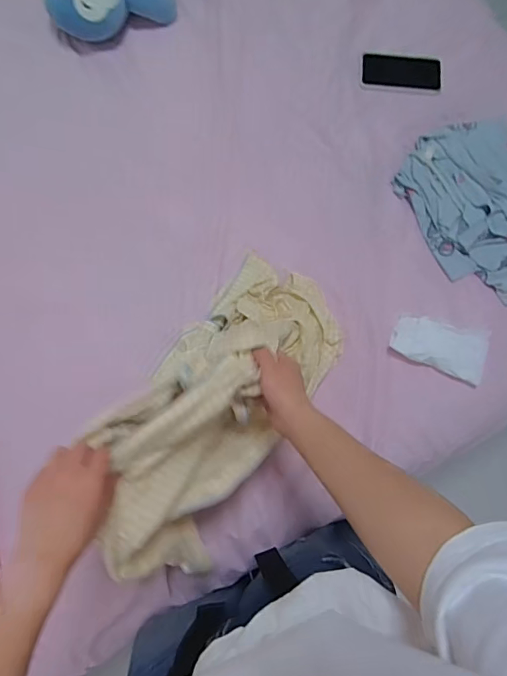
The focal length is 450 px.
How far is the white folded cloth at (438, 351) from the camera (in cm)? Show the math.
Edges: (394, 326), (485, 362)
Physical span: about 15.8 cm
Span in pixels = sqrt((485 - 394)^2 + (362 - 326)^2) = 98 px
Distance from the camera = focal length * physical span / span in pixels = 450 * 15.8 / 98 = 72.6 cm
